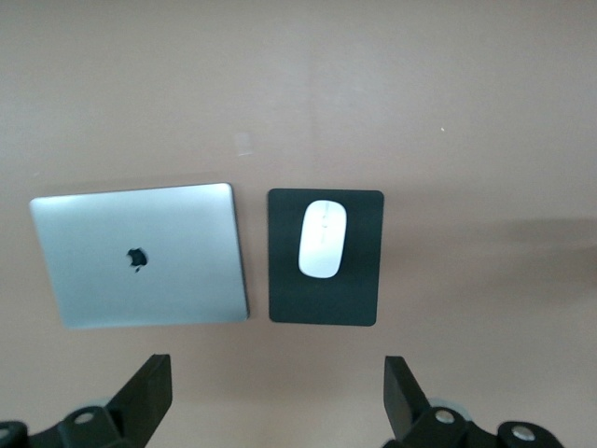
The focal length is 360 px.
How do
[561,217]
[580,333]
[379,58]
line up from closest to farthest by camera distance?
[379,58] → [561,217] → [580,333]

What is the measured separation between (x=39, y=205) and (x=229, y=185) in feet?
0.95

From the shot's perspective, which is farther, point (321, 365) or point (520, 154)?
point (321, 365)

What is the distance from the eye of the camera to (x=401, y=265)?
1.718 ft

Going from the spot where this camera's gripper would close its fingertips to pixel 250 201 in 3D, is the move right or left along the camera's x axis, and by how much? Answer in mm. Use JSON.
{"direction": "left", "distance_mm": 62}

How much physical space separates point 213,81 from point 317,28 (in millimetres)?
152

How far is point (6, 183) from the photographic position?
1.757 ft

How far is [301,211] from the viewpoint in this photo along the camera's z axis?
1.688ft

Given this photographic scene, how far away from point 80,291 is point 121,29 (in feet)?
1.27

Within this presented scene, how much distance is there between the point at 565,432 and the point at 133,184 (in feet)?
2.53

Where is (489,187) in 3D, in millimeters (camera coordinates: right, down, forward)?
(255, -56, 488)

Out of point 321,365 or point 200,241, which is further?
point 321,365

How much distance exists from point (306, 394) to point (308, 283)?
0.640 feet

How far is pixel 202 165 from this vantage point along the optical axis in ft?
1.67

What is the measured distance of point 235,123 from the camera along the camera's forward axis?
491mm

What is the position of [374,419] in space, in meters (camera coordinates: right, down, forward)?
(0.120, 0.315, 0.591)

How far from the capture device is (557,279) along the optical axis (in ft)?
1.68

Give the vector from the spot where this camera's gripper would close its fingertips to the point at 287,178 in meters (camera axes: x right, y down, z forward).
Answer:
(-0.009, -0.131, 0.341)

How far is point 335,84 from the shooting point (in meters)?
0.47

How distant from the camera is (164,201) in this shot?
1.686 ft

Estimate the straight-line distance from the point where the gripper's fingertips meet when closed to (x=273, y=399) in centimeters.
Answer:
48.5

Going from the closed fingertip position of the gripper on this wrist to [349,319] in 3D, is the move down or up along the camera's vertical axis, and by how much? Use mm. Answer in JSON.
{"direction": "down", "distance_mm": 77}

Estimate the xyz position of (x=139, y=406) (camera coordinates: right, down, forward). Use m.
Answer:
(-0.055, 0.061, 0.122)

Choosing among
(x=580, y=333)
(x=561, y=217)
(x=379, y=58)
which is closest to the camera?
(x=379, y=58)

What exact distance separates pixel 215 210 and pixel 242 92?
0.539 feet

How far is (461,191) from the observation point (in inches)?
19.37
